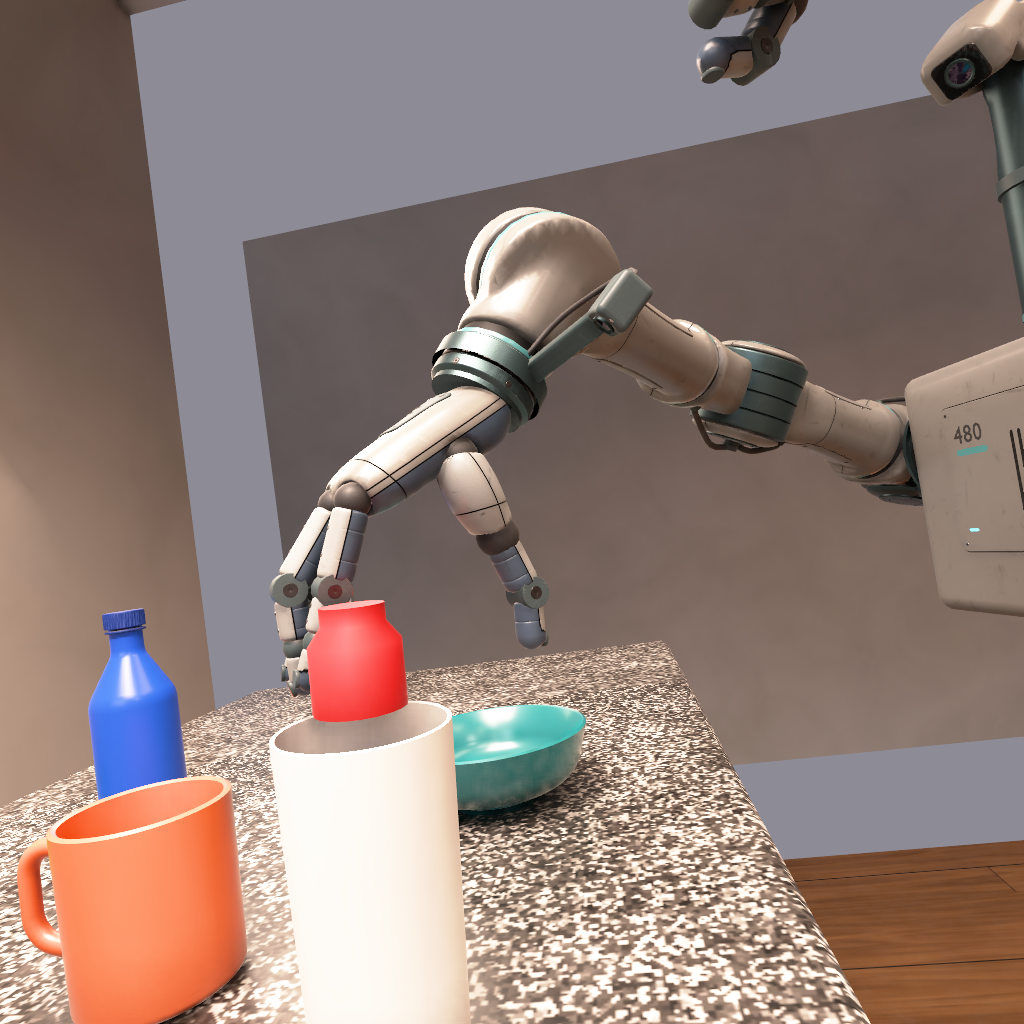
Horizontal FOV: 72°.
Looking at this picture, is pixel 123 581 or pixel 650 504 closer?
pixel 123 581

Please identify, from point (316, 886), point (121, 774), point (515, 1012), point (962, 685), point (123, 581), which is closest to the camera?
point (316, 886)

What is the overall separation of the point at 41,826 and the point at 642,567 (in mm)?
2707

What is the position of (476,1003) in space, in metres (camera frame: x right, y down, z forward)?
(-0.017, 0.229, 0.325)

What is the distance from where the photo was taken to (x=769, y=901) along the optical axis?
1.228 feet

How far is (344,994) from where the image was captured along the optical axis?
0.263m

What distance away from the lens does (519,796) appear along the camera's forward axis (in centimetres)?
52.3

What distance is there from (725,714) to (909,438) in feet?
8.598

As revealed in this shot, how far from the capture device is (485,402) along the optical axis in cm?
35.6

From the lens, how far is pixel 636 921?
37.3 centimetres

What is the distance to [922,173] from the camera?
120.65 inches

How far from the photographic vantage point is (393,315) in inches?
132.80

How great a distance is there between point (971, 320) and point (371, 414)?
106.82 inches

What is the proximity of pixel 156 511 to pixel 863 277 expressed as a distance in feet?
9.771

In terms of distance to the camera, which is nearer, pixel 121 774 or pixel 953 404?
pixel 121 774

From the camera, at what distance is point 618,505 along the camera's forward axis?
320.3 cm

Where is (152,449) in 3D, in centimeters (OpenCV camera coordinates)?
(-84.8, -14.7, 164.7)

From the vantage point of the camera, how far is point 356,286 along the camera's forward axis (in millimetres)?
3402

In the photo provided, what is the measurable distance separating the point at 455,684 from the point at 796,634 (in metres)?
2.393

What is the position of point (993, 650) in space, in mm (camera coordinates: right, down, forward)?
(2050, 590, 2973)

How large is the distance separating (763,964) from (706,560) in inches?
115.00

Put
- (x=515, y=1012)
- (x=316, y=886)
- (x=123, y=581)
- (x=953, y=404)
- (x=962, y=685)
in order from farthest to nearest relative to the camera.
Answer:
(x=962, y=685) > (x=123, y=581) > (x=953, y=404) > (x=515, y=1012) > (x=316, y=886)

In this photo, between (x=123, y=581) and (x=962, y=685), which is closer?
(x=123, y=581)
